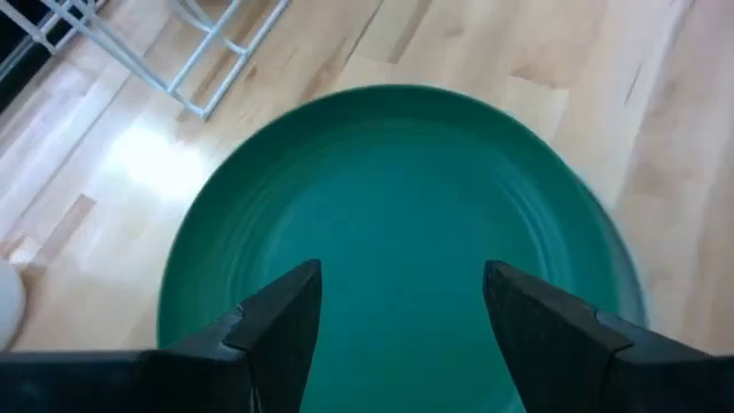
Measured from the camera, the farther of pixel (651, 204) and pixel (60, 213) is pixel (60, 213).
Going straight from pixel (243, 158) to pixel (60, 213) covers 20.8cm.
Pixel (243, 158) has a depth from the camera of 25.9cm.
